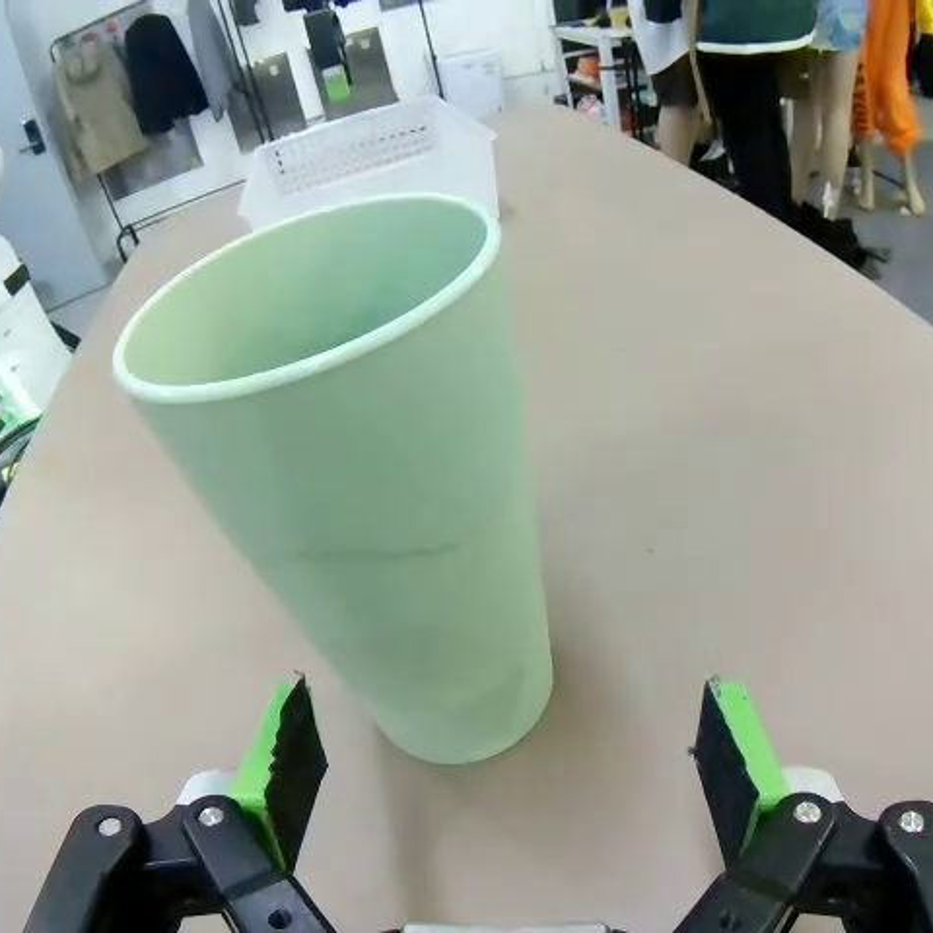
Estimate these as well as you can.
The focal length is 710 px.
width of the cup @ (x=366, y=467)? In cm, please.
7.0 cm.
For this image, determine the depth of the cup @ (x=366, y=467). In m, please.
0.125 m.
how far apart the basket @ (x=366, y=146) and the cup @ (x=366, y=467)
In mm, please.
722 mm.
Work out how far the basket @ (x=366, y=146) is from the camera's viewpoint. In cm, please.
72.0 cm.
